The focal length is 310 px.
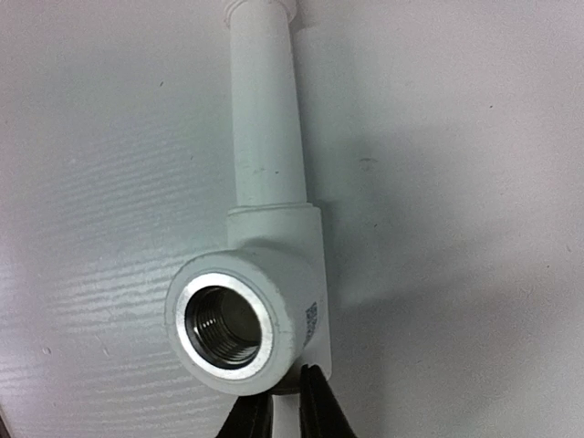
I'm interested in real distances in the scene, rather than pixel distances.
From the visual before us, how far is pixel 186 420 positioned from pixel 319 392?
0.086 metres

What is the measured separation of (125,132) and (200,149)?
0.038m

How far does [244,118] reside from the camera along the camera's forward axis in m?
0.111

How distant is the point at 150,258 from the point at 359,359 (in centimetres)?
10.1

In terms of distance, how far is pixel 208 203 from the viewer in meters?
0.128

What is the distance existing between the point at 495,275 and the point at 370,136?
0.308ft

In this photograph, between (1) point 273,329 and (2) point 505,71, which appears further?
(2) point 505,71

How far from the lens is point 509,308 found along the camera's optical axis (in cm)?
13.1

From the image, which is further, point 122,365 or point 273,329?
point 122,365

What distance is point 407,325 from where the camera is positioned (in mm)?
129

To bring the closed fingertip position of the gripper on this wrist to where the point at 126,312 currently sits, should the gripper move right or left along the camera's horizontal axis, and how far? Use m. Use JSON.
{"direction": "left", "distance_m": 0.073}

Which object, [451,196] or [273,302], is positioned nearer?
[273,302]

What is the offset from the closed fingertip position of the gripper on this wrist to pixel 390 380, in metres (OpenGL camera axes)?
(0.046, -0.023, -0.033)

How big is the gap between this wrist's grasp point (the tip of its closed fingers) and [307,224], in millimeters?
52

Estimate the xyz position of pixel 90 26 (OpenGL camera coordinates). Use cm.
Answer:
(-11.0, 11.0, -13.2)

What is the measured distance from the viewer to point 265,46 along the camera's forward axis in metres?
0.110

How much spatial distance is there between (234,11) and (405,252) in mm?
132

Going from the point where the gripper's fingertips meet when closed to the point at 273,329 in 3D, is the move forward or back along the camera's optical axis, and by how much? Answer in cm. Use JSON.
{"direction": "back", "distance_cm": 2.9}

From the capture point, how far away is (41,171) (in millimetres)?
125

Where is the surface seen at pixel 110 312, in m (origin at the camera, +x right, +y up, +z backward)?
(-0.079, -0.042, -0.123)

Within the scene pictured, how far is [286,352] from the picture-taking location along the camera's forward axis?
6.5cm

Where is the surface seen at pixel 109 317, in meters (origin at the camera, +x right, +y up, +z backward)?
(-0.079, -0.044, -0.123)

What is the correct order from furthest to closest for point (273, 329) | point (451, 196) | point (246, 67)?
point (451, 196) > point (246, 67) > point (273, 329)

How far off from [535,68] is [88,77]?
0.265 meters

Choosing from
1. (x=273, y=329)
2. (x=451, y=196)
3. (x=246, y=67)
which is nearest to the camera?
(x=273, y=329)

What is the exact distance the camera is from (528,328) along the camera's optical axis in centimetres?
13.1

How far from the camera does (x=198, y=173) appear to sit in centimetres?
12.9
